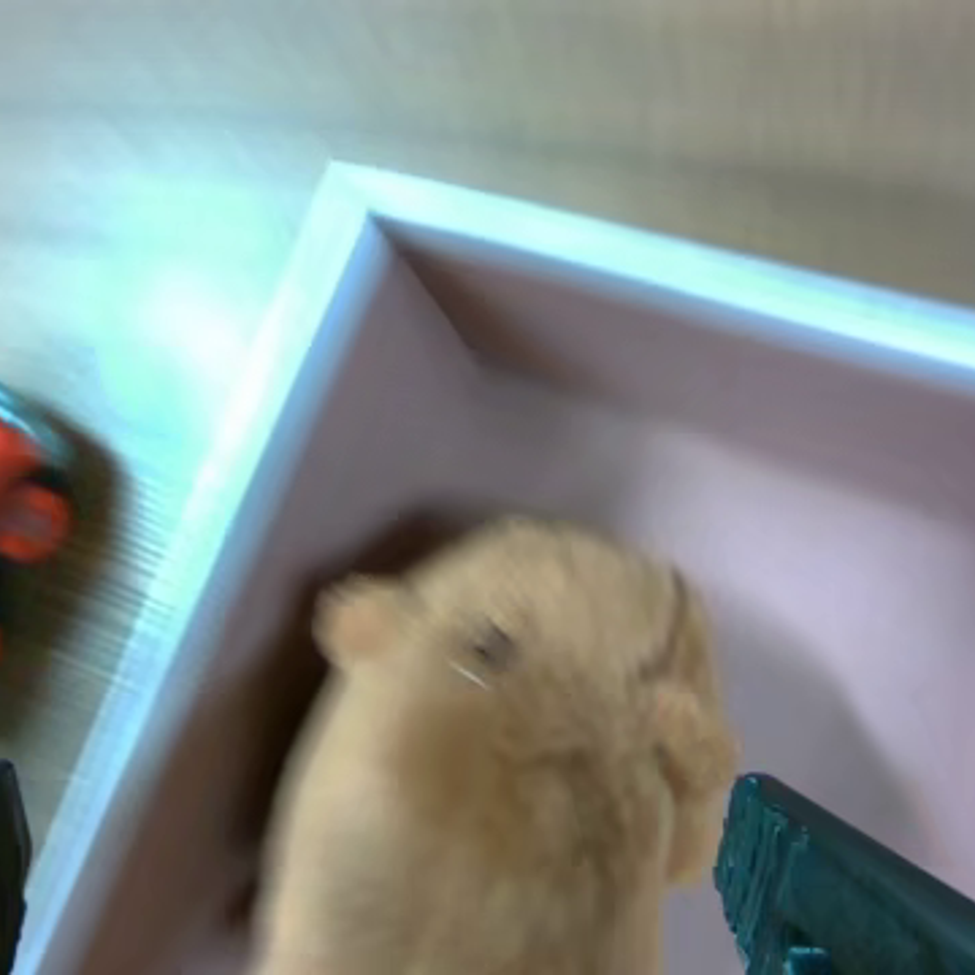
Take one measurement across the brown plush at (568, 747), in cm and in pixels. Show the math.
Actual size ≈ 7.0 cm
Opposite edges: (299, 747), (732, 747)
Apparent size = 732 - 299 = 433 px
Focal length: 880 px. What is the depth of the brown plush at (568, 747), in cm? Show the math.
Depth = focal length · actual size / apparent size = 880 · 7.0 / 433 = 14.2 cm
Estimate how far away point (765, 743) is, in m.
0.194
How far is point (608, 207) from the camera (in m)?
0.233
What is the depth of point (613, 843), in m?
0.131
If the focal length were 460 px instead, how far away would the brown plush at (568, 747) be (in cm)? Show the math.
Depth = focal length · actual size / apparent size = 460 · 7.0 / 433 = 7.4 cm
